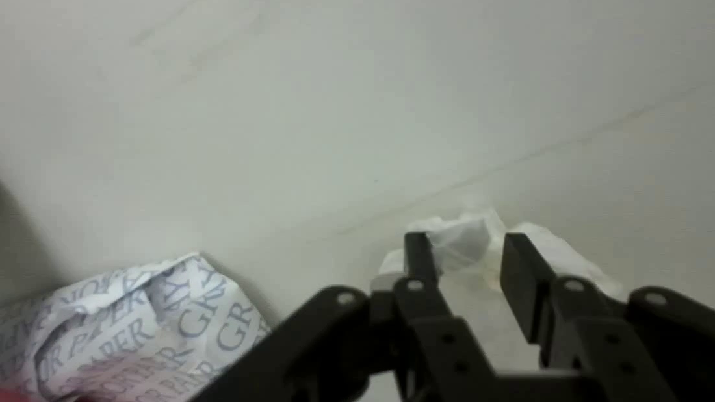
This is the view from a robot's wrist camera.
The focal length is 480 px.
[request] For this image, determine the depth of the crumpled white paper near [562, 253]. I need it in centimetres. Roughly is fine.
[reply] 17 cm
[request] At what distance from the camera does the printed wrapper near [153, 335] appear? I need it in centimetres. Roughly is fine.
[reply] 20 cm
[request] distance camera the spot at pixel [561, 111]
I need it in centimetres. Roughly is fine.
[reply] 17 cm
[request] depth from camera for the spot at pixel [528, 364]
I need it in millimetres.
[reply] 255 mm
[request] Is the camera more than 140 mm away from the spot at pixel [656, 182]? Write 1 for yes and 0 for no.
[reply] 1
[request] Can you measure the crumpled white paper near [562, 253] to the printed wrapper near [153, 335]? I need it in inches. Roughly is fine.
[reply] 6 in
